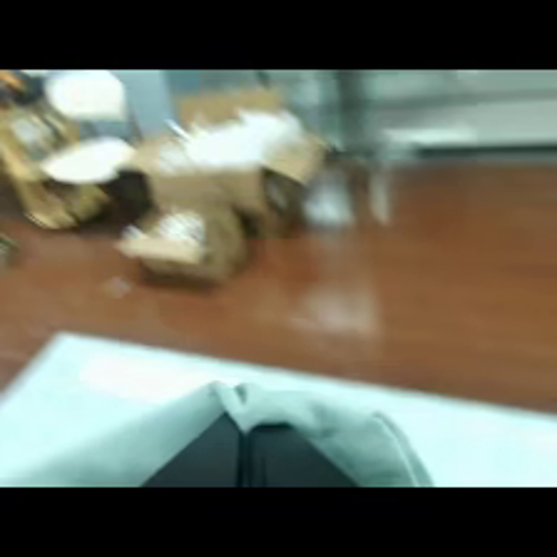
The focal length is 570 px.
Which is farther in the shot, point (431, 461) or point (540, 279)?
point (540, 279)

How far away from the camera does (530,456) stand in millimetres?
731

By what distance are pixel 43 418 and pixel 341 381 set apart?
498 mm

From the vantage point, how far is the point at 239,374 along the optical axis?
93.8 centimetres

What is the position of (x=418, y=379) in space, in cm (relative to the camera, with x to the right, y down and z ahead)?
(27.4, 10.7, 87.9)

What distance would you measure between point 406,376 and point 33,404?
62.6cm

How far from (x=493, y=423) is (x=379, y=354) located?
219 millimetres

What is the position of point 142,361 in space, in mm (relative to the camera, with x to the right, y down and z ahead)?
(-175, 92, 1010)

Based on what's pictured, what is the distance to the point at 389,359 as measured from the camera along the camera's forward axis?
927 millimetres

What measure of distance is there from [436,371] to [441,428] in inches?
4.70

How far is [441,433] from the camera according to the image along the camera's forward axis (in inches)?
30.75

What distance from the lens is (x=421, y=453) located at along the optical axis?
76.5cm

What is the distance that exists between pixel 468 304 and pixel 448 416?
25.8 centimetres

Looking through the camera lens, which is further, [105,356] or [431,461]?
[105,356]

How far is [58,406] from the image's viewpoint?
3.175 feet

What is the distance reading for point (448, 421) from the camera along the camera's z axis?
79.3 cm

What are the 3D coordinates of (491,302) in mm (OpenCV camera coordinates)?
(423, -14, 967)

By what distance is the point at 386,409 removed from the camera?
2.722ft

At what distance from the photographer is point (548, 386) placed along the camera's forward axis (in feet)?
2.684

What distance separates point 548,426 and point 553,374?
10.6cm
